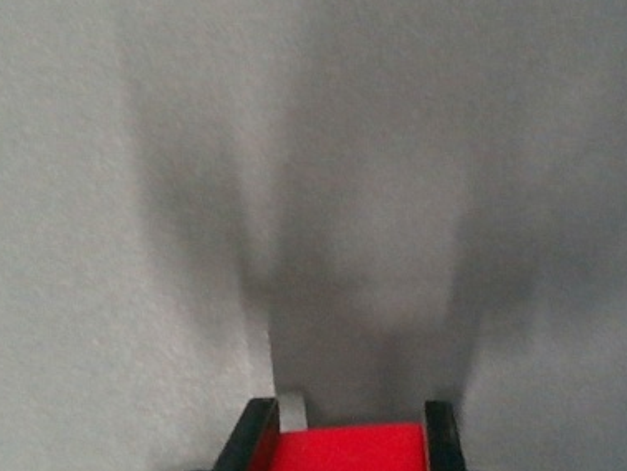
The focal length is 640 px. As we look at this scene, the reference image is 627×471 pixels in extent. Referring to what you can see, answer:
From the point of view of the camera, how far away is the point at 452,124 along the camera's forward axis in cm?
14.8

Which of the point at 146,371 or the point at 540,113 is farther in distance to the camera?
the point at 146,371

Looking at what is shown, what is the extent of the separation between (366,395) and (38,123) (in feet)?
0.340

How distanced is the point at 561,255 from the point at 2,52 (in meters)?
0.139

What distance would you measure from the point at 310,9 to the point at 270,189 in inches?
1.67

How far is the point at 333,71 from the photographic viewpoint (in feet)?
0.480

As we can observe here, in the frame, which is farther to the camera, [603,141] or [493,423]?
[493,423]

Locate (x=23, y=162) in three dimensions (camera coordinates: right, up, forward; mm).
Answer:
(-67, 17, 156)

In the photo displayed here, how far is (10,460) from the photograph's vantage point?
0.178 metres

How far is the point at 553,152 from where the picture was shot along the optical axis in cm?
14.8

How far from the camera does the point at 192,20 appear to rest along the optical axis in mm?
145

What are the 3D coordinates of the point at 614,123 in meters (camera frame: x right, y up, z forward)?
(0.072, 0.027, 0.145)

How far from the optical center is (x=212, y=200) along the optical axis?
0.156 metres

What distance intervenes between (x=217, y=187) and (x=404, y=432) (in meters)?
0.072

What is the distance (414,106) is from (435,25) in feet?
0.062

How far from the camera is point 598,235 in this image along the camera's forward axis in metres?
0.153

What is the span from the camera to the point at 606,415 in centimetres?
16.6

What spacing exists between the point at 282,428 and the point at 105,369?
4.8cm

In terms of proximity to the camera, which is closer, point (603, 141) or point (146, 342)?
point (603, 141)

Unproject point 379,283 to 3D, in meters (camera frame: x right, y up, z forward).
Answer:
(0.017, -0.012, 0.159)

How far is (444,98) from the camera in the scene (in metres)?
0.146
